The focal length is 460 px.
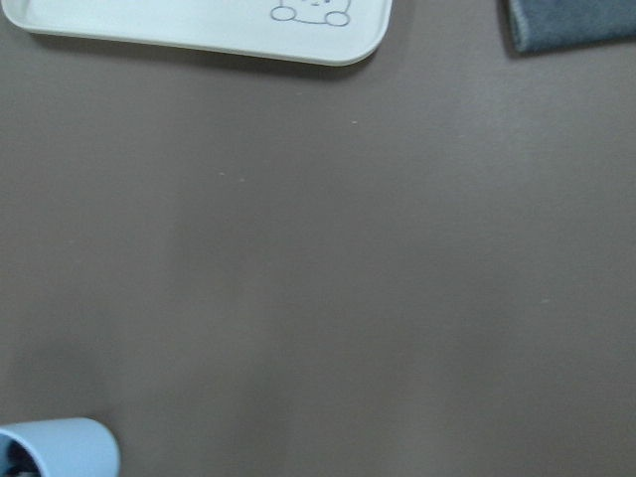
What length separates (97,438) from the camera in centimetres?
28.3

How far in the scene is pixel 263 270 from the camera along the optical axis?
0.315m

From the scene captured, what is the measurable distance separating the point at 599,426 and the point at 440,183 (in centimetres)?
17.8

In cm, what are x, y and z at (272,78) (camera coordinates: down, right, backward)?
(-11.8, -3.4, -34.1)

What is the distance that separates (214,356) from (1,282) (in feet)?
0.556

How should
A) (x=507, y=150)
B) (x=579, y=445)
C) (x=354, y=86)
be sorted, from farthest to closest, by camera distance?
(x=354, y=86) > (x=507, y=150) > (x=579, y=445)

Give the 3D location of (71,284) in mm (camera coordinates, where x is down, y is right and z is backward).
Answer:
(34, -177, -328)

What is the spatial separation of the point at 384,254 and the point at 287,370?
0.099 meters

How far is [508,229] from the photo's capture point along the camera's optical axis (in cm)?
30.3

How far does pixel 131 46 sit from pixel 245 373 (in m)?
0.264

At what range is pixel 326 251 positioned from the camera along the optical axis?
313mm

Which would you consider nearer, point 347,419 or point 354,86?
point 347,419

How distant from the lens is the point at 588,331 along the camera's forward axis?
286 mm

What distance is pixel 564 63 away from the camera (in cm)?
31.9

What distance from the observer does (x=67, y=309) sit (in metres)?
0.324

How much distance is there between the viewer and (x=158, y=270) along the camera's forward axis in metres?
0.323

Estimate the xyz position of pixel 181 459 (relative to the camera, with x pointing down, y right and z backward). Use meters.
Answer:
(0.144, -0.089, -0.298)

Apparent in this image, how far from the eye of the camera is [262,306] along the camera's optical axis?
31.0 centimetres

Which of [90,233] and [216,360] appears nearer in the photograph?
[216,360]

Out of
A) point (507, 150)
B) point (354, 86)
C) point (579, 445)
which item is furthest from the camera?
point (354, 86)

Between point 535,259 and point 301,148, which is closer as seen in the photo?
point 535,259

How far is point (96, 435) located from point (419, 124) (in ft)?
0.960

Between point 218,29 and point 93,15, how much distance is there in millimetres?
104
